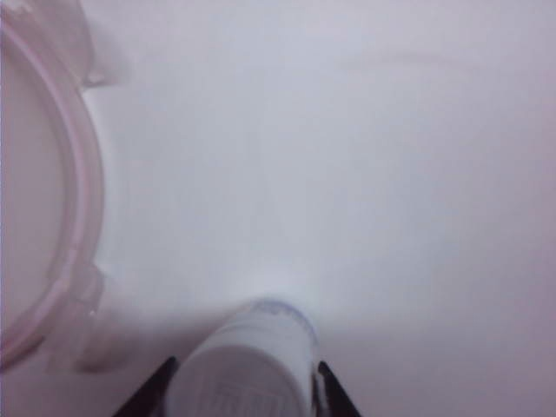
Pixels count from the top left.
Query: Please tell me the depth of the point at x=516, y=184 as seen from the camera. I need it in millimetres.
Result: 150 millimeters
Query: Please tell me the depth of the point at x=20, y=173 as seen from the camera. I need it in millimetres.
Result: 147 millimeters
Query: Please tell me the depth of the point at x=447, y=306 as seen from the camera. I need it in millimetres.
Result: 154 millimeters
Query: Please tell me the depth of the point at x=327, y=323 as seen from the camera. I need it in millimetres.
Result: 154 millimeters
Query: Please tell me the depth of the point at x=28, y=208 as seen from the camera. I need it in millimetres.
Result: 148 millimeters
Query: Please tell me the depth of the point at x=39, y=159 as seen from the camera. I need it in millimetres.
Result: 146 millimeters
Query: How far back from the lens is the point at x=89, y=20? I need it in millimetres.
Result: 142 millimeters
